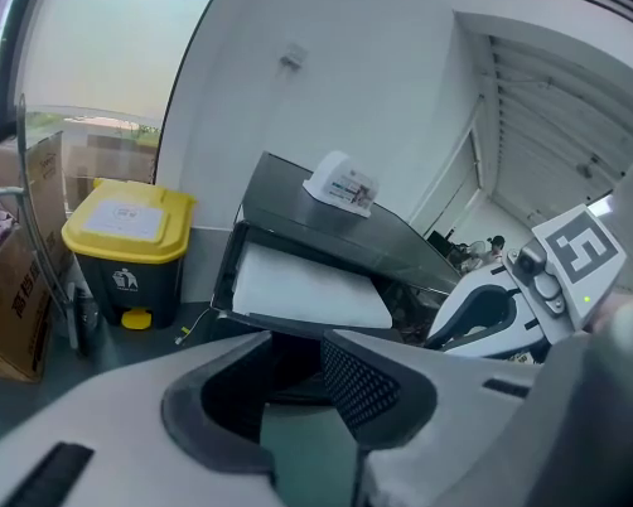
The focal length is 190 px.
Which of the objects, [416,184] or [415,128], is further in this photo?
[416,184]

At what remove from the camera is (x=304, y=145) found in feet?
2.714

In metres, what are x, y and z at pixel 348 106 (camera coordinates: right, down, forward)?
(0.179, -0.723, 0.791)

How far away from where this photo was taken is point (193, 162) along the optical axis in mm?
595

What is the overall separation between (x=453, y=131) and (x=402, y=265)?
80.26 inches

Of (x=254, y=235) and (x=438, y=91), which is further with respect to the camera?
(x=438, y=91)

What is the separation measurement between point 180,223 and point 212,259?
262mm

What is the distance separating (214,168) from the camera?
0.663m

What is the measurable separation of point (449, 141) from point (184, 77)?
7.043ft

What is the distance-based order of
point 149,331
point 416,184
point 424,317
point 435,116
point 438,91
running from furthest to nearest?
point 416,184 → point 435,116 → point 438,91 → point 149,331 → point 424,317

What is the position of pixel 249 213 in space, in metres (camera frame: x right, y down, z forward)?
(-0.068, -0.040, 0.182)

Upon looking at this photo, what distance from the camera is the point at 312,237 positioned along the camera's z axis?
21.3 cm

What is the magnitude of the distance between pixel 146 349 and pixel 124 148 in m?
1.082

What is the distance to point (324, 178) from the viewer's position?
34.0 cm

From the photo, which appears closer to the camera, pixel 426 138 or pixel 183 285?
pixel 183 285

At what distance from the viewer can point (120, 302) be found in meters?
0.490

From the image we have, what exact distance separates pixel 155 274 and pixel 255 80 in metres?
0.774

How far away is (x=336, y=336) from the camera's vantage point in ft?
0.346

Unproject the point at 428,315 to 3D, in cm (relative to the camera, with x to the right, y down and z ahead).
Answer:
(19.2, 10.8, 30.3)

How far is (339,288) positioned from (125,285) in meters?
0.697

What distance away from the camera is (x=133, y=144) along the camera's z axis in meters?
0.664

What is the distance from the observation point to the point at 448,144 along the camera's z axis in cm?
153.3

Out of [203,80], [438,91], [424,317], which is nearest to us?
[424,317]
